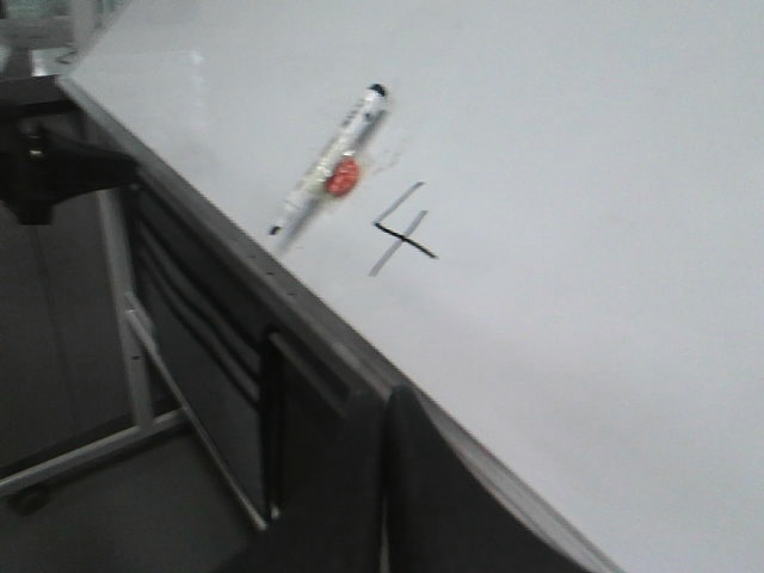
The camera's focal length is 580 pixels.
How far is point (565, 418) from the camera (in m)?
0.271
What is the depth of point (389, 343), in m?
0.339
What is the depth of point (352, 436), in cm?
9.1
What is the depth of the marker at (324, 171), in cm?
42.8
